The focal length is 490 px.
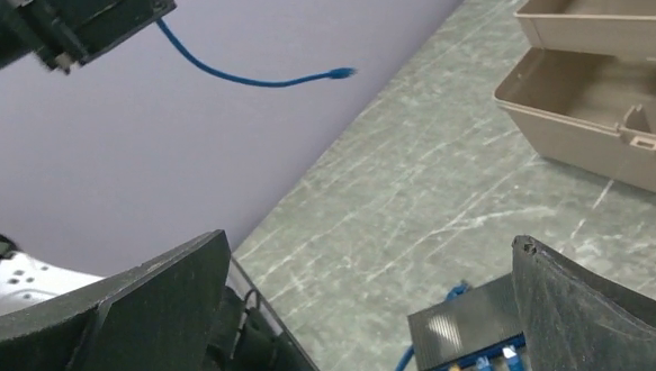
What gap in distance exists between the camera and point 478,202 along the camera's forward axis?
0.596 metres

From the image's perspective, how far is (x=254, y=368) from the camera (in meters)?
0.616

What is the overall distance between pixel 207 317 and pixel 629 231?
454mm

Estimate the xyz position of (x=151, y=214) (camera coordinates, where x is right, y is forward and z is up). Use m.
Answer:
(-0.282, 0.826, -0.046)

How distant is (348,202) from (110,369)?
0.675 metres

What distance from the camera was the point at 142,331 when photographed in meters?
0.103

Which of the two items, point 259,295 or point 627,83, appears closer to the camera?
point 627,83

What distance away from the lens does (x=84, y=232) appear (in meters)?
0.787

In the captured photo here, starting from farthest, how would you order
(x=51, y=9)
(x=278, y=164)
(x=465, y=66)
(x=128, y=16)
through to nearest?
(x=278, y=164)
(x=465, y=66)
(x=128, y=16)
(x=51, y=9)

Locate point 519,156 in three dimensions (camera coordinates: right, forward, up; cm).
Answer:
(24.5, 60.0, 3.7)

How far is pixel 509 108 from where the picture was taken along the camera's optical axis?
50.3cm

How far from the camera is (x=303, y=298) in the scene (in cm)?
69.1

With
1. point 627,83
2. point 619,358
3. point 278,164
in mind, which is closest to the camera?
point 619,358

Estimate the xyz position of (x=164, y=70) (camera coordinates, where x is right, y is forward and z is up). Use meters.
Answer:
(-0.243, 0.766, 0.174)

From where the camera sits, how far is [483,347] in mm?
443

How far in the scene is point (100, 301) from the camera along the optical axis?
94 mm

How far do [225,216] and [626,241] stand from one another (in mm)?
642

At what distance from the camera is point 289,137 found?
0.891 m

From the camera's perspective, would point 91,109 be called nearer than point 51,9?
No

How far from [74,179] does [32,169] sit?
0.175 ft

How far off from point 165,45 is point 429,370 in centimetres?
63.0

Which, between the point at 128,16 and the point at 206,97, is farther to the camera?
the point at 206,97

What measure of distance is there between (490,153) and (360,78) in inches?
14.29
